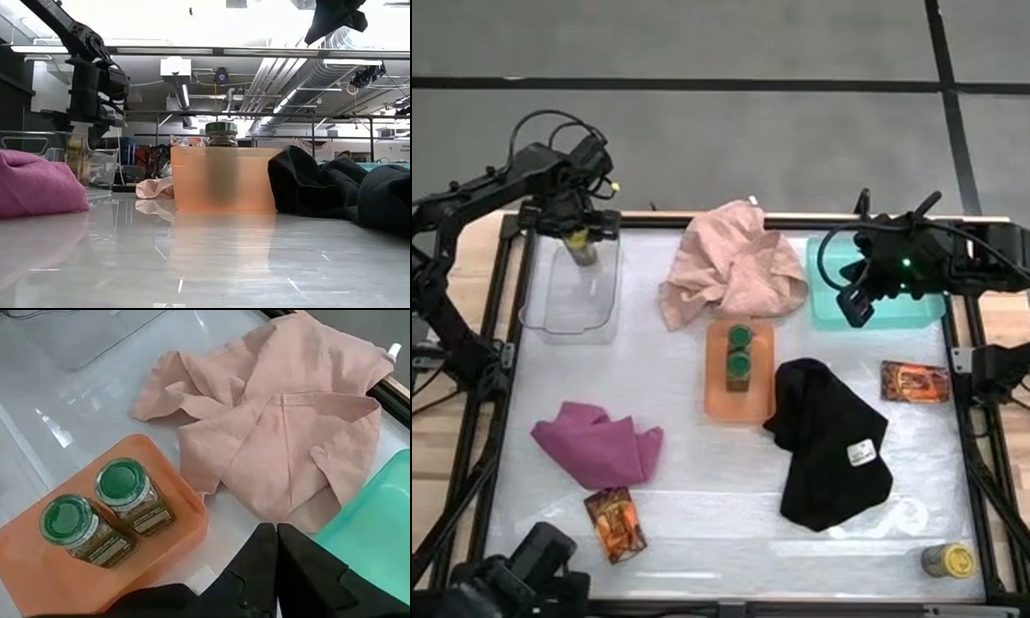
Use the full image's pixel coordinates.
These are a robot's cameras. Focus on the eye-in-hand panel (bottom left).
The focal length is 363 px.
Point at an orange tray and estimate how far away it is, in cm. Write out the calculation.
Location: (16, 570)
Edge pixels: (13, 601), (181, 478)
Size in the image = √((181 - 13)² + (601 - 478)²) = 208 px
Actual size ≈ 18.7 cm
Depth = focal length × actual size / size in the image = 363 × 18.7 / 208 = 32.6 cm
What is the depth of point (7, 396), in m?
0.492
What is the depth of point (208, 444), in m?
0.386
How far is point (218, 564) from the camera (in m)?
0.385
